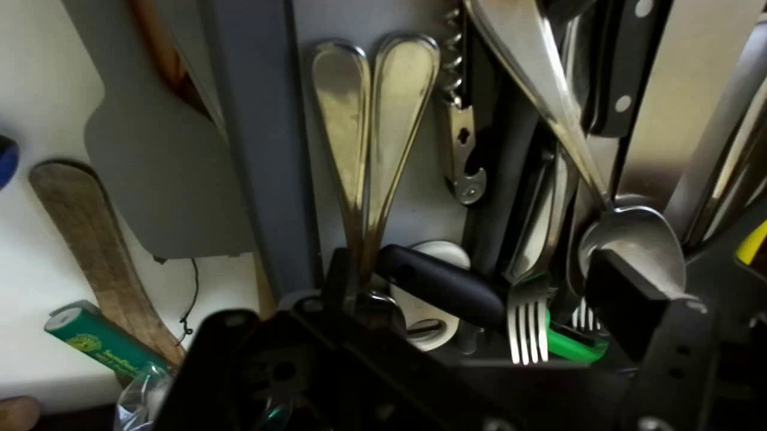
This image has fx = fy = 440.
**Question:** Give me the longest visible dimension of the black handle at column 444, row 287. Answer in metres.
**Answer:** 0.079 m

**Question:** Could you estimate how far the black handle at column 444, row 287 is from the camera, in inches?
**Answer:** 9.2 in

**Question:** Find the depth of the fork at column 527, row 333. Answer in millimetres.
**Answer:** 255 mm

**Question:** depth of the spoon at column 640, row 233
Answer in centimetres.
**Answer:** 22.9 cm

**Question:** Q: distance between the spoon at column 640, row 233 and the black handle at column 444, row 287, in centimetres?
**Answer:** 10.6 cm

